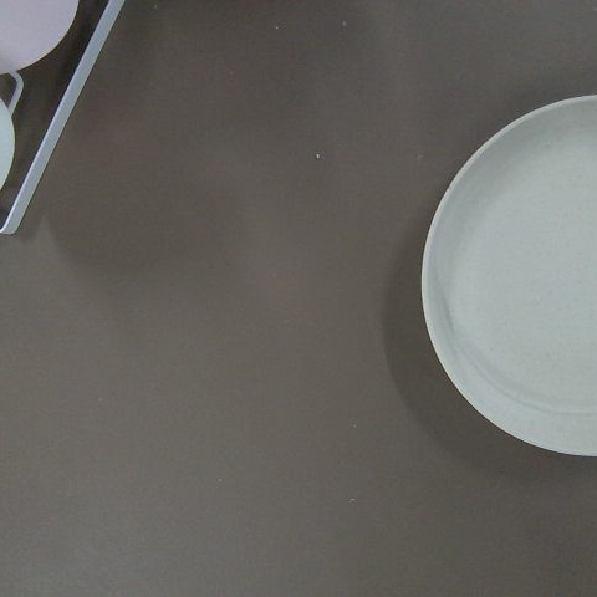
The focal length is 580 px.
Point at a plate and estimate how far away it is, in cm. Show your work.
Pixel: (552, 268)
Endpoints: (552, 105), (552, 449)
Apparent size = 449 − 105 = 344 px
Real size ≈ 20.1 cm
Distance = focal length × real size ÷ apparent size = 580 × 20.1 ÷ 344 = 33.9 cm
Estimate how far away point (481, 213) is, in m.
0.348
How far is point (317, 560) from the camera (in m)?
0.357
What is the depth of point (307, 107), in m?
0.348
